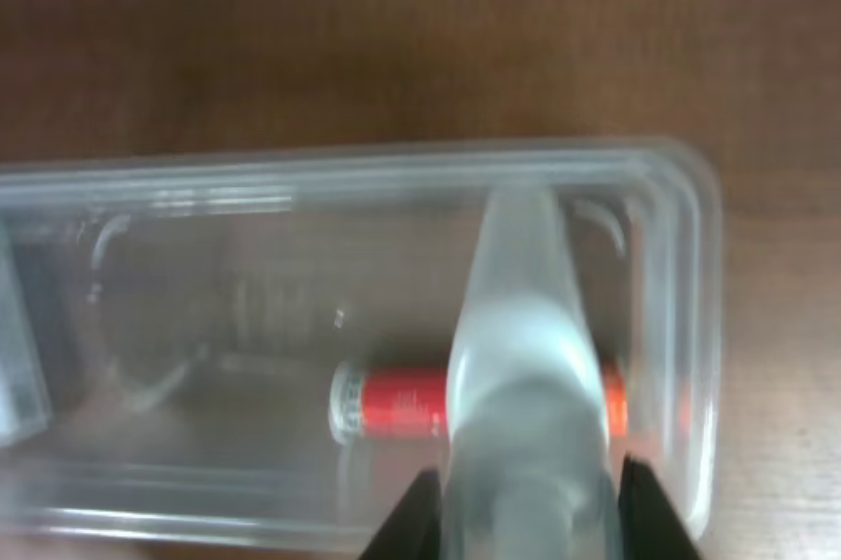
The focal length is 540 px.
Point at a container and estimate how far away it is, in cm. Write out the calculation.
Pixel: (224, 274)
Edge pixels: (339, 152), (350, 551)
Apparent size = sqrt((350 - 339)**2 + (551 - 152)**2) = 399 px
Real size ~ 22.1 cm
Depth = focal length * real size / apparent size = 540 * 22.1 / 399 = 29.9 cm
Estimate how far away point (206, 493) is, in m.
0.31
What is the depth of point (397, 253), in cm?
27.6
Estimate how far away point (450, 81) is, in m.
0.26
